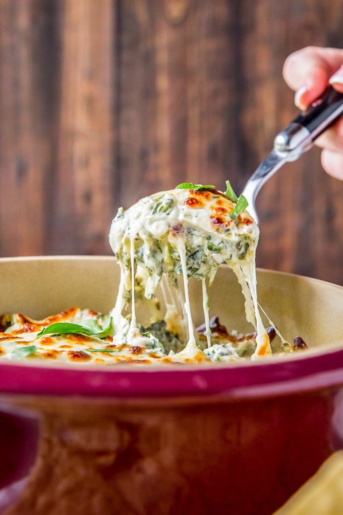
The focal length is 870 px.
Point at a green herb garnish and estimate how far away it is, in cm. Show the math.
Position in the image: (78, 328)
Edges: (38, 333), (111, 327)
Apparent span = sqrt((111 - 38)^2 + (333 - 327)^2) = 73 px
True span: about 3.6 cm
Distance = focal length * true span / apparent span = 870 * 3.6 / 73 = 42.9 cm
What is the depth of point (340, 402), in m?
0.325
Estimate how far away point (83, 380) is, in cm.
29.3
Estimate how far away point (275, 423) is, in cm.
31.5
